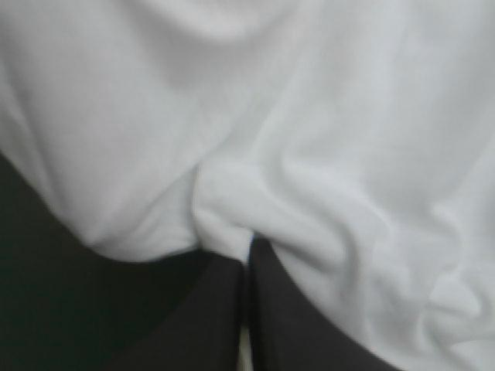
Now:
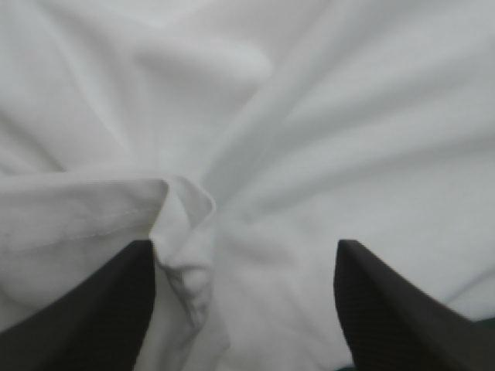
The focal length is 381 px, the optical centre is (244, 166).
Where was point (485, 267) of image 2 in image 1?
out of view
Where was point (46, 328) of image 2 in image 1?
on the gripper
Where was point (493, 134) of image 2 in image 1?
out of view
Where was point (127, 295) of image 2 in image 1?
on the gripper
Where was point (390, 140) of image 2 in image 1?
out of view
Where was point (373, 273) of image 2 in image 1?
on the gripper
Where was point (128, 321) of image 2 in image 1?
on the gripper
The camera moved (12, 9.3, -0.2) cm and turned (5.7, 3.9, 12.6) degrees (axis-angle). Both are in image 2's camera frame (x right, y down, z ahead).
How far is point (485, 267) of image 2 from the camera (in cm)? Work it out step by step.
In image 1: out of view, so can't triangulate
Depth ≈ 18.5 cm
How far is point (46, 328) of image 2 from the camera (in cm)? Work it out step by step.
In image 1: it moves with the camera, so can't triangulate
Depth ≈ 7.1 cm
